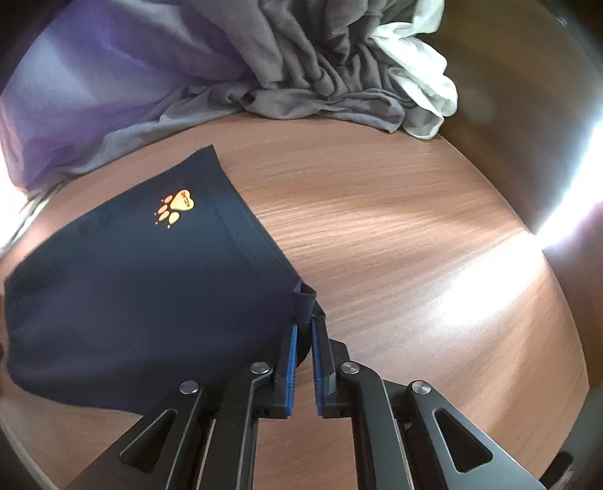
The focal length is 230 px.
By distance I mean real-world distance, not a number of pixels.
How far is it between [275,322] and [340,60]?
13.44 inches

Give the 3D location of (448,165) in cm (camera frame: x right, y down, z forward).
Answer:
(19.9, -13.1, 26.2)

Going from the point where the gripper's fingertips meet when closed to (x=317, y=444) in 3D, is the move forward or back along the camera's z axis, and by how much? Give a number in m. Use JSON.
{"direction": "back", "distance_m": 0.023}

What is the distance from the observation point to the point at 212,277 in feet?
0.52

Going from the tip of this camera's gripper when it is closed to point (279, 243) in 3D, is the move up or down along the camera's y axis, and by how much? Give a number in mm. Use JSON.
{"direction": "up", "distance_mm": 49}

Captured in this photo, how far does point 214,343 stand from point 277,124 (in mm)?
287

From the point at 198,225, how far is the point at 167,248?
33 millimetres

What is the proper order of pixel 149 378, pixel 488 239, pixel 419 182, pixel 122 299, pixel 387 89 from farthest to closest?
pixel 387 89 > pixel 419 182 > pixel 488 239 > pixel 122 299 > pixel 149 378

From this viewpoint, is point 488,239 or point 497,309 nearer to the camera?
point 497,309

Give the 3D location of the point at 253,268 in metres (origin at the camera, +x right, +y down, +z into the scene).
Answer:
(-0.037, 0.006, 0.163)

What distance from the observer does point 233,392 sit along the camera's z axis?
6.3 centimetres

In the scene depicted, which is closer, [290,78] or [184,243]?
[184,243]

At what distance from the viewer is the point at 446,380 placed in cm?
12.6

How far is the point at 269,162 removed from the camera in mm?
237

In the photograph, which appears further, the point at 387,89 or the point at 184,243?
the point at 387,89

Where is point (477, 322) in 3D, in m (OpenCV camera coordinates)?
(0.139, 0.051, 0.147)

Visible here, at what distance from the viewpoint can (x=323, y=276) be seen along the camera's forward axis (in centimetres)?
16.6

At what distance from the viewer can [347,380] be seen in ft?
0.23

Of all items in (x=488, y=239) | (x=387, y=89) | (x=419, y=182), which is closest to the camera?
(x=488, y=239)

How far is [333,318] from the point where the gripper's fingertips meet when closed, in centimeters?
2.7

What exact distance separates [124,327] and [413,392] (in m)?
0.18

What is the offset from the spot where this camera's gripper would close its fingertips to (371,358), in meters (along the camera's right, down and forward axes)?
(0.041, 0.027, 0.007)

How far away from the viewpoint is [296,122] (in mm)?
293

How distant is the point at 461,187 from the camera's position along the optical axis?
0.780 ft

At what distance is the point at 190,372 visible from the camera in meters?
0.12

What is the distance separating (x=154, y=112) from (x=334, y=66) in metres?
0.29
